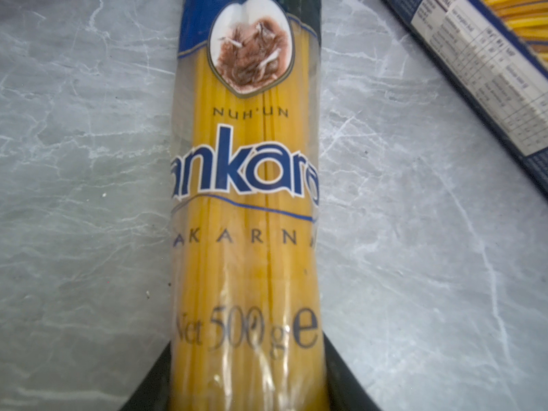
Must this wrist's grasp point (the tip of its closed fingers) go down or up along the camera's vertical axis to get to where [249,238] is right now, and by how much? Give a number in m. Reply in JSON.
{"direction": "up", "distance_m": 0.040}

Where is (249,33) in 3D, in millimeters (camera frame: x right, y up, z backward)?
(-11, 67, -94)

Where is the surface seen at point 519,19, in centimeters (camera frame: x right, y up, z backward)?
(11.5, 8.2, -12.1)

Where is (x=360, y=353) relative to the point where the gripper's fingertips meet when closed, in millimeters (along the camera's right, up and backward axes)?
(48, -10, -11)

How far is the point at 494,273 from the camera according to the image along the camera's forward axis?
0.402 ft

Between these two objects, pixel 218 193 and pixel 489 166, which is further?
pixel 489 166

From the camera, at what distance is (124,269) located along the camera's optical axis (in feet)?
0.33

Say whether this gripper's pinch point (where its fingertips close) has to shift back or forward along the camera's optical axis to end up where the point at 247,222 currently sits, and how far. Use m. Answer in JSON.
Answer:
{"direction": "back", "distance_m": 0.025}

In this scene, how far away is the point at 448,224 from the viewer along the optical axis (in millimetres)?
127

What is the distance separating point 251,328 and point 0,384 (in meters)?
0.12

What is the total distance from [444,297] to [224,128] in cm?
12.1

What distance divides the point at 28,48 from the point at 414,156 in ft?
0.79

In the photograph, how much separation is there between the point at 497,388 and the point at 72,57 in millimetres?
271

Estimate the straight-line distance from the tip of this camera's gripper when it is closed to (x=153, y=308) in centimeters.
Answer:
4.4

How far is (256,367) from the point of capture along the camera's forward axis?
0.06 metres

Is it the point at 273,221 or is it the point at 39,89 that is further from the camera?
the point at 39,89

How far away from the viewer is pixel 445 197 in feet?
0.43

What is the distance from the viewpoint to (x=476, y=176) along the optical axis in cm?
13.7

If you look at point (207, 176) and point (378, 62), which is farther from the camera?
point (378, 62)

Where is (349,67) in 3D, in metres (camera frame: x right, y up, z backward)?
(0.046, 0.081, -0.149)

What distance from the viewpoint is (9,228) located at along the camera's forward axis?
0.326 feet

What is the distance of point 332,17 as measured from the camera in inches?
6.31

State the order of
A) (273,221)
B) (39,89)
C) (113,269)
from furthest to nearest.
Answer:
(39,89) → (113,269) → (273,221)

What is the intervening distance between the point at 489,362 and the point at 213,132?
147 millimetres

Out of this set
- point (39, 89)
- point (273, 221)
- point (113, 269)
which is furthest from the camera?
point (39, 89)

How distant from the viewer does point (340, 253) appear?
0.381ft

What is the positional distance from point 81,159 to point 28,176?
1.08 inches
